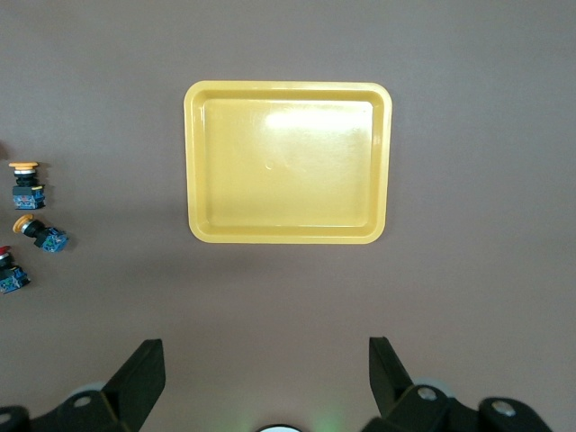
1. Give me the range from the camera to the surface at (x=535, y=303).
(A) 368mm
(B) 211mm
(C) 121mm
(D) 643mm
D
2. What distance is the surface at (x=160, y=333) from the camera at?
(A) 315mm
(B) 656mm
B
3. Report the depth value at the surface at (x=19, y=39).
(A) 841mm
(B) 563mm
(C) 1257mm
B
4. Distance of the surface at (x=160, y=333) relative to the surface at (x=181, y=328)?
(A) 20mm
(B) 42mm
B
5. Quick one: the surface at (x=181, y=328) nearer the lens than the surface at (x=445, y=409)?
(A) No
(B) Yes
A
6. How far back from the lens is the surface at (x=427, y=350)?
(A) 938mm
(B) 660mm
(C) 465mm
B
